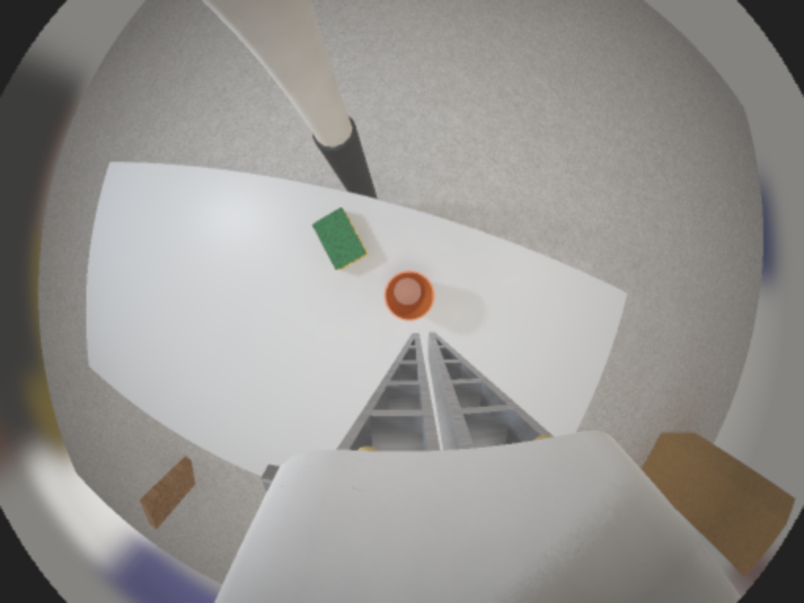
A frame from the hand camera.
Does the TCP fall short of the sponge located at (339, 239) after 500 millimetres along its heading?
Nope.
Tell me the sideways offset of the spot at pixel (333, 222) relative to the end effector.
Left: 13.8 centimetres.
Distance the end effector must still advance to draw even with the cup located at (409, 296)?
37.2 centimetres.
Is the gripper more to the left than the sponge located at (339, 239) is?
Nope.
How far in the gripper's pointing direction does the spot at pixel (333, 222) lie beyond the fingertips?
35.0 centimetres.
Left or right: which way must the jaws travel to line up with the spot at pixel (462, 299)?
Right.
